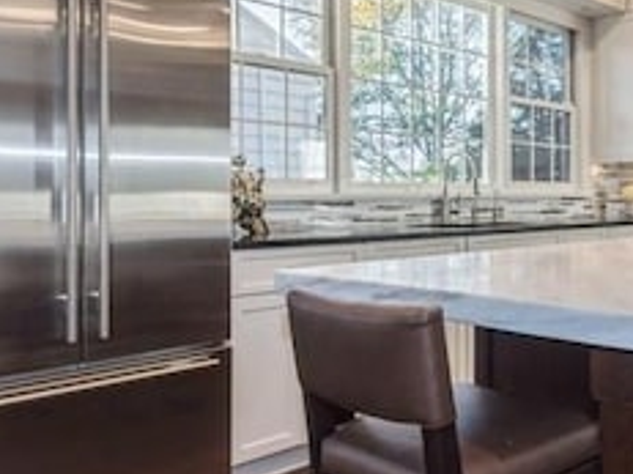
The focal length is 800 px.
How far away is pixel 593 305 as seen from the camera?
1.10m

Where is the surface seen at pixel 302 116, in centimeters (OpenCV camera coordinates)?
(-3, -55, 373)

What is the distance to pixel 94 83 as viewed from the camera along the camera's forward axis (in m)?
2.46

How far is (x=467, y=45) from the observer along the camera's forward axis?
4.46m

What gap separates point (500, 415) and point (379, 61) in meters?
2.87

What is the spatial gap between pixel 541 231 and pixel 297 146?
4.21 feet

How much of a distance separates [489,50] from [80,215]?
2.87 m

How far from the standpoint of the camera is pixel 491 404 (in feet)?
4.86

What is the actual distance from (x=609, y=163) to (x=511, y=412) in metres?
4.17

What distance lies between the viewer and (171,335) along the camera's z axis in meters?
2.65

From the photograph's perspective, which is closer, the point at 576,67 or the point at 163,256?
the point at 163,256

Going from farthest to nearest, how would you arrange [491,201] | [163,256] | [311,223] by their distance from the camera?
[491,201], [311,223], [163,256]

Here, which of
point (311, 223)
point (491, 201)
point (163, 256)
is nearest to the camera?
point (163, 256)

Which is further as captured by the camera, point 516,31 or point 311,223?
point 516,31

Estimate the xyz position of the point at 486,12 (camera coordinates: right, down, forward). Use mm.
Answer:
(1001, -1319, 4520)

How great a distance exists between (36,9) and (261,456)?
163cm

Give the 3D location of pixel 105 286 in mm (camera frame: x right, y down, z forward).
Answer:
(-560, 133, 2500)

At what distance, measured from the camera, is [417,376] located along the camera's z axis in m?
1.11

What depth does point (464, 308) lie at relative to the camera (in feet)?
4.15

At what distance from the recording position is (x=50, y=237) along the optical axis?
242cm

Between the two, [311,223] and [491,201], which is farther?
[491,201]

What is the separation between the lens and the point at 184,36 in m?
2.63

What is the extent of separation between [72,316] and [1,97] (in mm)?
617
